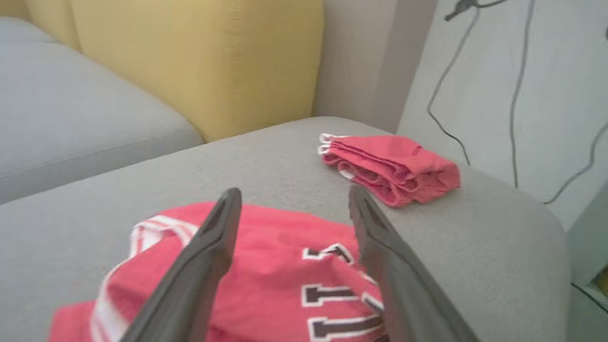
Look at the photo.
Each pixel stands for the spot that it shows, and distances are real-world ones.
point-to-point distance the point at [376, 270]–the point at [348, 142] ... 309mm
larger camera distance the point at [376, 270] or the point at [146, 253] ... The point at [146, 253]
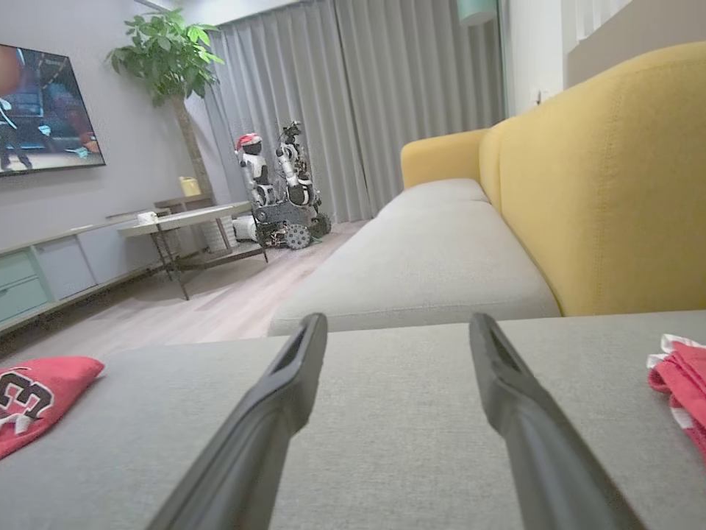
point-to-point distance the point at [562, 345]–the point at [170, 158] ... 3793mm
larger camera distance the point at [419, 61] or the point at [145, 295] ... The point at [419, 61]
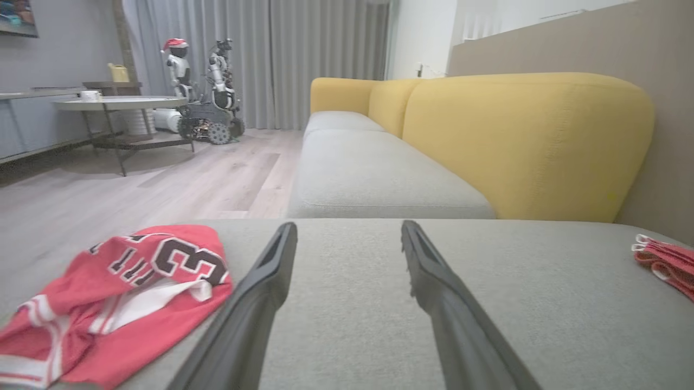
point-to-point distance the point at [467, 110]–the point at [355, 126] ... 940mm
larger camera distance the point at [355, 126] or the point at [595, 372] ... The point at [355, 126]
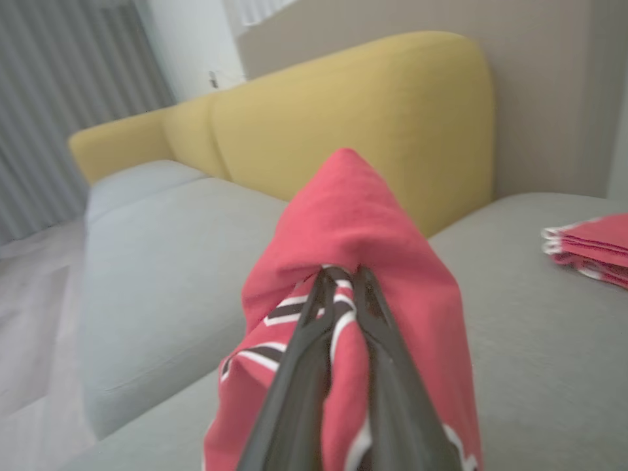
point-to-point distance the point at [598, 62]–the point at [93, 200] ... 2007mm
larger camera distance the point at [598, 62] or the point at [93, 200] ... The point at [93, 200]
